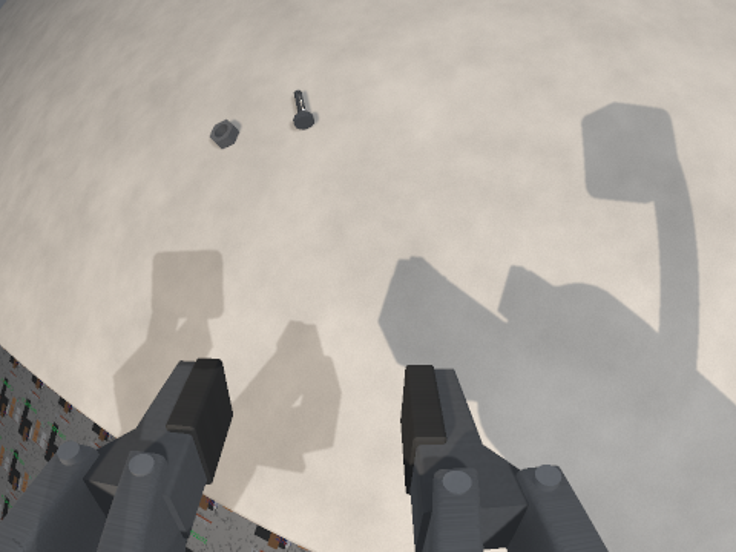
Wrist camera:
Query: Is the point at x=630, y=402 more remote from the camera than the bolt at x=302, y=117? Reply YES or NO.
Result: NO
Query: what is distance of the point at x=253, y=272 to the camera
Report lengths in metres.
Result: The point at x=253, y=272 sits about 0.238 m away.
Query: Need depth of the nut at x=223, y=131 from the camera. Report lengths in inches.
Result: Roughly 10.9 in.
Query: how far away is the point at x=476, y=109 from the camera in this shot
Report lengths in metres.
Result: 0.229 m.
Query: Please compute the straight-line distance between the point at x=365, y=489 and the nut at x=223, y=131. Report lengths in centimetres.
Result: ~22.9 cm
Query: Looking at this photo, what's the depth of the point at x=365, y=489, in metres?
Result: It's about 0.185 m away.
